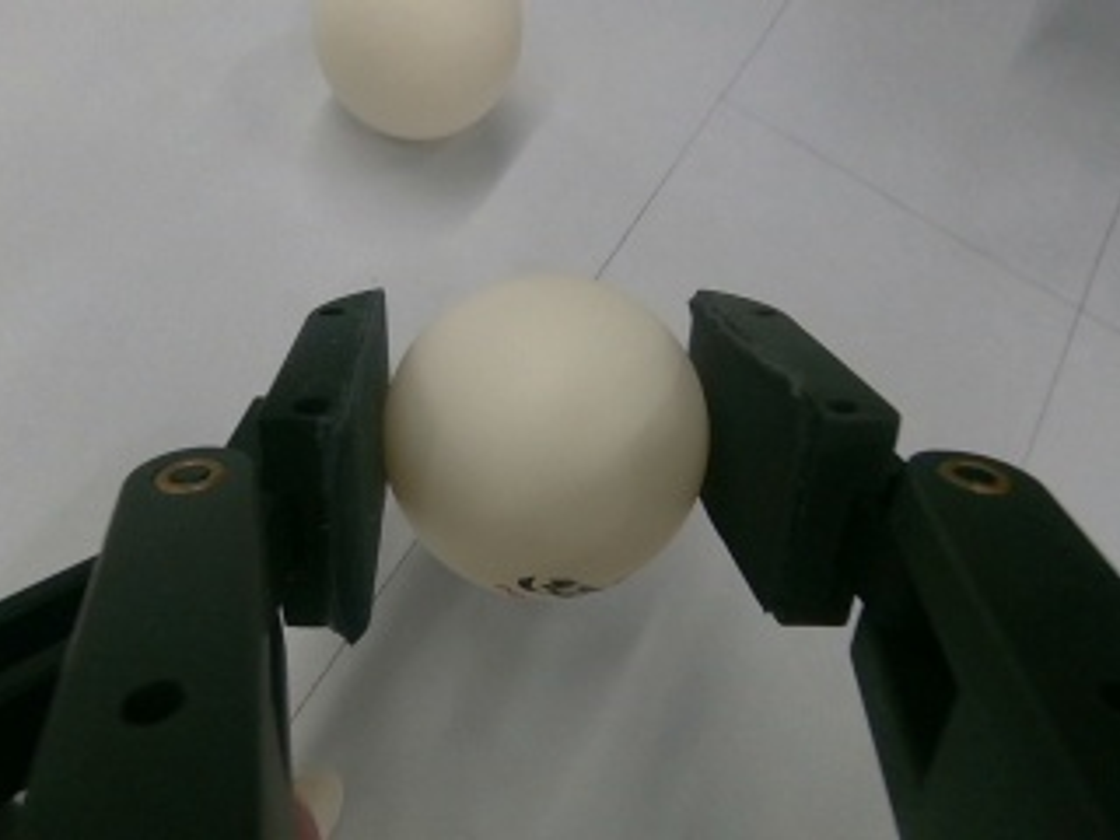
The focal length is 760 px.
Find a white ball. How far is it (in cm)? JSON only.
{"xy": [414, 57], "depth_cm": 13.2}
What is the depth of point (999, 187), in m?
0.177
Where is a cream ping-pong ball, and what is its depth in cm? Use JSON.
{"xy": [544, 442], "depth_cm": 7.5}
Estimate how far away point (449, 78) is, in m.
0.135
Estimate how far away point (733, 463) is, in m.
0.092
